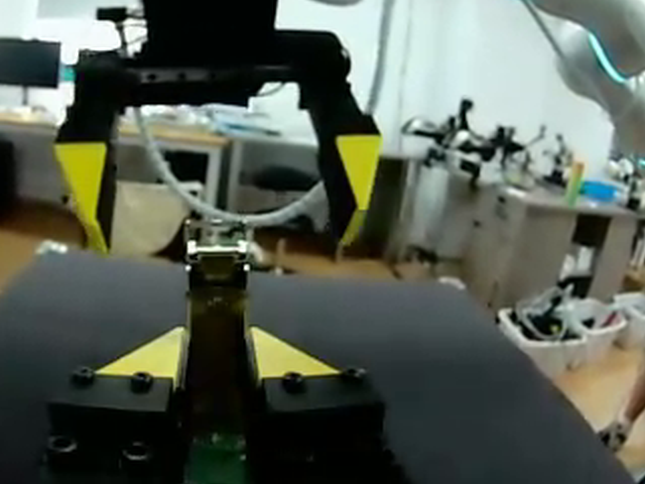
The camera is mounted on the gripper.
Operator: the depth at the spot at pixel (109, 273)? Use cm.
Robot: 54.4 cm
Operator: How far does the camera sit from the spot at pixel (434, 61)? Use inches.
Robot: 112.3 in
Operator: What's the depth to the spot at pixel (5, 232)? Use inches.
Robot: 79.7 in
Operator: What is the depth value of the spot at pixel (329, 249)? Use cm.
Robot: 289.7 cm
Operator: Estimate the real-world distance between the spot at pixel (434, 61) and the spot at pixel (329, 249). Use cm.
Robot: 154.3 cm
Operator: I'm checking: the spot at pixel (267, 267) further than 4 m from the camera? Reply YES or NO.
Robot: NO
